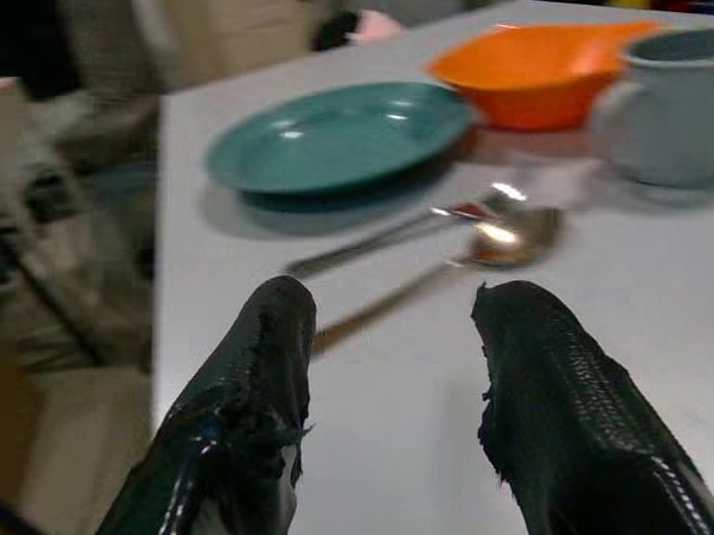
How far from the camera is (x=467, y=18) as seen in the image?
2.736 ft

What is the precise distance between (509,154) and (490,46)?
0.15 meters

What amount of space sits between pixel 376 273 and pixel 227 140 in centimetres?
25.2

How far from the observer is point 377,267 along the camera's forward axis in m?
0.30

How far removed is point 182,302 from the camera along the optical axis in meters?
0.32

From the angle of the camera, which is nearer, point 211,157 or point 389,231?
point 389,231

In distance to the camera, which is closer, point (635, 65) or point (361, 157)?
point (635, 65)

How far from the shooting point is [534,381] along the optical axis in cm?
7.1

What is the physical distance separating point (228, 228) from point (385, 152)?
0.14 meters

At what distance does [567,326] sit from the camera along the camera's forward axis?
0.07 meters

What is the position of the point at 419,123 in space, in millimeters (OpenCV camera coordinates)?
(56, -128, 432)

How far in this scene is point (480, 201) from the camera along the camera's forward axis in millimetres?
332

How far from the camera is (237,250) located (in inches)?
13.93

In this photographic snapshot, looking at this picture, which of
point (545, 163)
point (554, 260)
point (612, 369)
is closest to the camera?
point (612, 369)

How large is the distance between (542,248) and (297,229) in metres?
0.17

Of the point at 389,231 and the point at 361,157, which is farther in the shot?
the point at 361,157

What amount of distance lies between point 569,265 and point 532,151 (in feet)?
0.47

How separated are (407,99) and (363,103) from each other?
4.9 cm

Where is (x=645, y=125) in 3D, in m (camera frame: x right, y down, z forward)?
(0.176, -0.087, 0.294)

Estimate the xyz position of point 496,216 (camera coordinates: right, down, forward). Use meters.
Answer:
(0.091, -0.034, 0.315)

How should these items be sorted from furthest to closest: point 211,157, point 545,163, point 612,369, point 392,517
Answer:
point 211,157 > point 545,163 > point 392,517 > point 612,369

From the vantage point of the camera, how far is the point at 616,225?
11.29 inches

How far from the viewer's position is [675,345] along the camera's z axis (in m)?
0.21
